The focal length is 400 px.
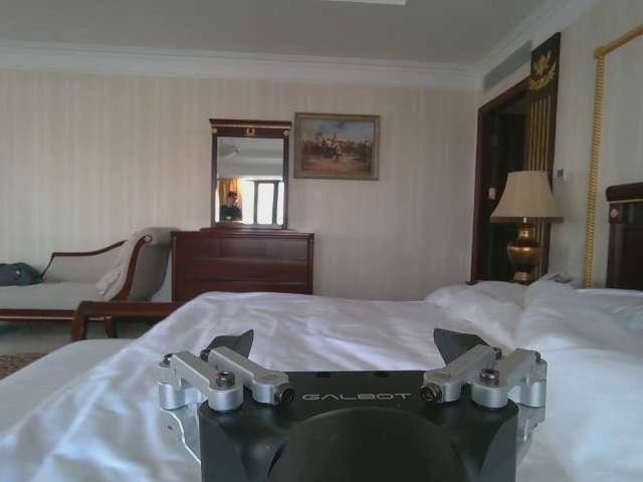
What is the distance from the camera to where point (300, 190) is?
3708 mm

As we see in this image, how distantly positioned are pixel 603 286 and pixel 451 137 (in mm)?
2081

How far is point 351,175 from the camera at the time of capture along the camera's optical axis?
3723 millimetres

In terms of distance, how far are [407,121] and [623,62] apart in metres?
1.857

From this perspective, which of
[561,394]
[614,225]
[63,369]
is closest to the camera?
[561,394]

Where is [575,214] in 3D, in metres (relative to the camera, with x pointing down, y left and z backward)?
(-0.198, -1.542, -2.395)

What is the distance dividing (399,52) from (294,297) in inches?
108.37

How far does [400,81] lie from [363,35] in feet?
2.199

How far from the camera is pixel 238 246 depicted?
127.02 inches

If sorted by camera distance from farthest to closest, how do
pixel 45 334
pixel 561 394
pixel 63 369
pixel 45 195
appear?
pixel 45 195 → pixel 45 334 → pixel 63 369 → pixel 561 394

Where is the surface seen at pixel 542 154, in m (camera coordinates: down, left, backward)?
(-0.643, -1.521, -2.721)

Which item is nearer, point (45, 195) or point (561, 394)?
point (561, 394)

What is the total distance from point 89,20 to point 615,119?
3665mm

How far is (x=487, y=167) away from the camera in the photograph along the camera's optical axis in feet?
11.939

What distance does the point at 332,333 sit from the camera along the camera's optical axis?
1150mm

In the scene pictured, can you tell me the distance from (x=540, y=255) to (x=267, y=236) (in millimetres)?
1977

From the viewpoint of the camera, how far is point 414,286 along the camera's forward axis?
381.9 cm

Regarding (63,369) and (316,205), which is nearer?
(63,369)

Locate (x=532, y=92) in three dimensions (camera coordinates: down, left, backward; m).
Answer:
(-1.109, -1.515, -2.824)

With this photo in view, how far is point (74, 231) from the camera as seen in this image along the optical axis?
11.777 feet

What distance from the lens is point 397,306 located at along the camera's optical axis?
5.399 ft

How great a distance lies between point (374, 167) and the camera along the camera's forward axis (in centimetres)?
373.4

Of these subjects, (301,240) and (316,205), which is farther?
(316,205)
